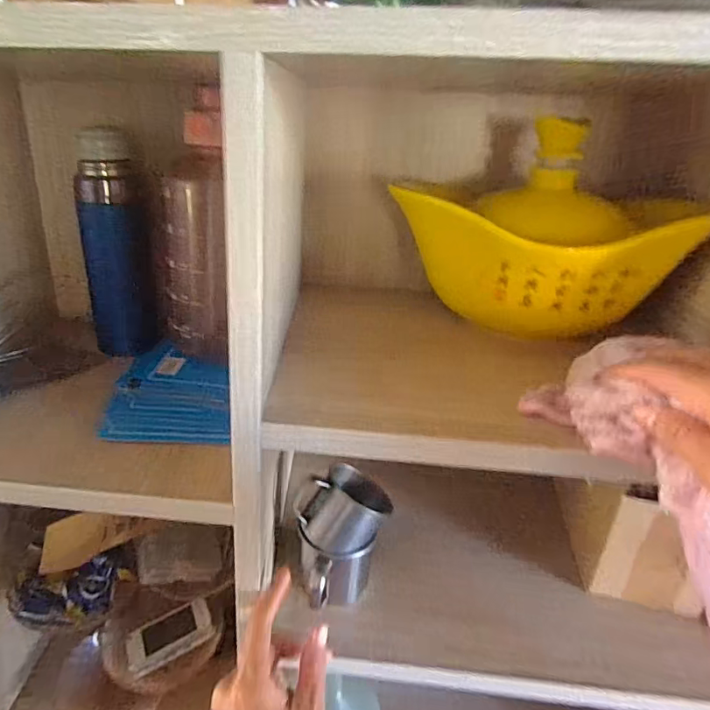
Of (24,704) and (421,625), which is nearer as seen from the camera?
(421,625)

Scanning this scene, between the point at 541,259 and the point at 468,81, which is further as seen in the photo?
the point at 468,81

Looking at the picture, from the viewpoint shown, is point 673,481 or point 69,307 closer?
point 673,481

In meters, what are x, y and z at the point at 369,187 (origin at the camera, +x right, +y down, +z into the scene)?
(0.014, -0.189, 0.556)

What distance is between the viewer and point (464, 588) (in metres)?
0.507

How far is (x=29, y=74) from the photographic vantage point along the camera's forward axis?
0.505 metres

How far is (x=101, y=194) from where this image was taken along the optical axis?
47.5cm

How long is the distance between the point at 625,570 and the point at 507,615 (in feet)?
0.375

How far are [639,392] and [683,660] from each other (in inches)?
12.60

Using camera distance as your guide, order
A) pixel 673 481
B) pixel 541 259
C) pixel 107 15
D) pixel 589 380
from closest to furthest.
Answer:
pixel 107 15, pixel 673 481, pixel 589 380, pixel 541 259

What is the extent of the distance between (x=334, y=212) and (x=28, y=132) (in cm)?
36.3

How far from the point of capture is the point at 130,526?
1.588ft

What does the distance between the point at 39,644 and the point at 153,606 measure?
191 millimetres

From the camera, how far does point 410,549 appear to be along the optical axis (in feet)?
1.641

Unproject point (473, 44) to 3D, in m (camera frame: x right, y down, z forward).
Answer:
(0.052, -0.141, 0.227)

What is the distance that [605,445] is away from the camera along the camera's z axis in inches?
12.54

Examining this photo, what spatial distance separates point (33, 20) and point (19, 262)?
38.9 centimetres

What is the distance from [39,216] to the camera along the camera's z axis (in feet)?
1.825

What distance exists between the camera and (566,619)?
0.511 m

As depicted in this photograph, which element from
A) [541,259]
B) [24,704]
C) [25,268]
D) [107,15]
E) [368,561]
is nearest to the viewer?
[107,15]

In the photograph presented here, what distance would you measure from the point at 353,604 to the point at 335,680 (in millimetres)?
188

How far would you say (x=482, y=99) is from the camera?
20.58 inches

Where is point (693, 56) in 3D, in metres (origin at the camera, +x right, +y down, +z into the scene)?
(0.144, -0.130, 0.228)
